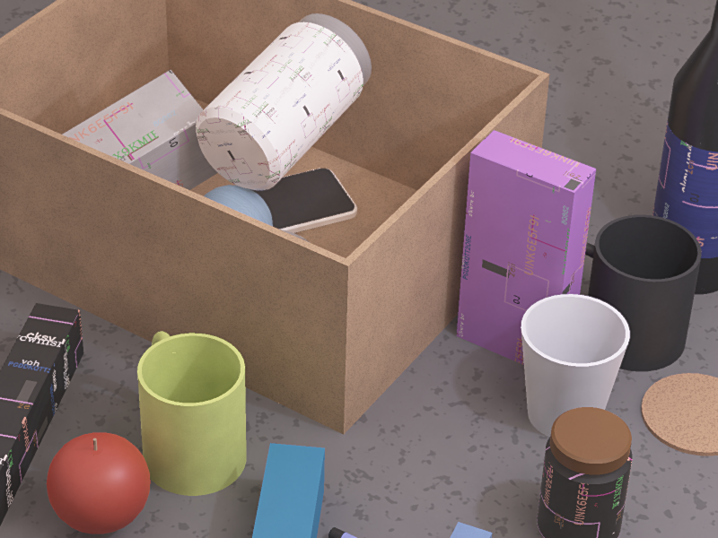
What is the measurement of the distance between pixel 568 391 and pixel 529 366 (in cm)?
3.5

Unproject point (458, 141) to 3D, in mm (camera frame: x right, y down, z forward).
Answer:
(86, -111, 1678)

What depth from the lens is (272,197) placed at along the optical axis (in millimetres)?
1712

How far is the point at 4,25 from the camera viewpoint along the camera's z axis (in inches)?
76.14

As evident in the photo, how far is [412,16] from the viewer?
196.6 cm

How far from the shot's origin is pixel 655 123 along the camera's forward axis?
1833 mm

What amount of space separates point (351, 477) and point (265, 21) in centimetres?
46.8

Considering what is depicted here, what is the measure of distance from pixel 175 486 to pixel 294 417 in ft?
0.397

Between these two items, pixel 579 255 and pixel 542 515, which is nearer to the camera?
pixel 542 515

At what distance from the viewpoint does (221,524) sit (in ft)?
4.685

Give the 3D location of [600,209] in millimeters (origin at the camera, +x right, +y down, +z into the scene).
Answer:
(216, -53, 1729)

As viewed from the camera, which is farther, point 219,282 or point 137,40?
point 137,40

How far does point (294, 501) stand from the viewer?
1384mm

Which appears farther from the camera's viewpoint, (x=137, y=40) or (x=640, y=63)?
(x=640, y=63)

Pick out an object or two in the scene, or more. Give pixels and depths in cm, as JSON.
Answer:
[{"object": "mug", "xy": [647, 299], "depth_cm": 151.8}, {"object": "cup", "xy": [571, 342], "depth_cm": 152.0}]

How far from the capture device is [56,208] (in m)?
1.553

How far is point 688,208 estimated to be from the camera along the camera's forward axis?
62.51 inches

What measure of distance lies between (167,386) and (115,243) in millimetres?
135
